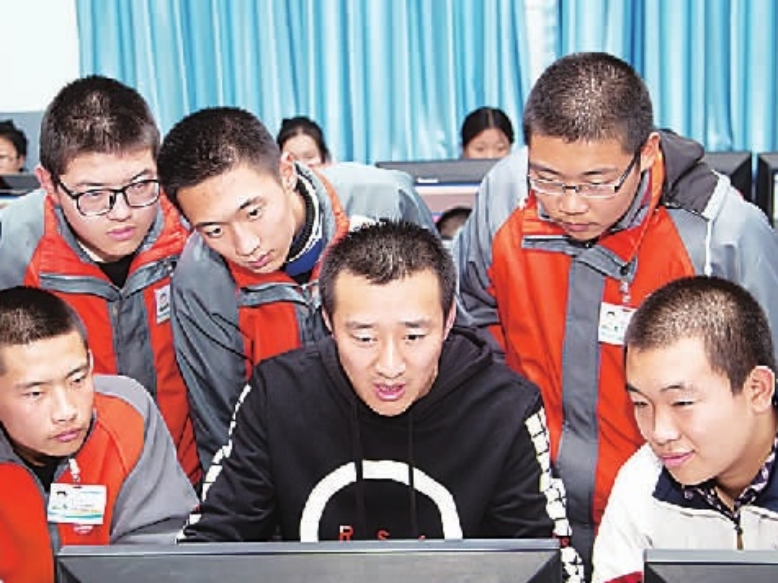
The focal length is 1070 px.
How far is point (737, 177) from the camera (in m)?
3.266
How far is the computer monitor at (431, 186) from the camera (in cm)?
345.5
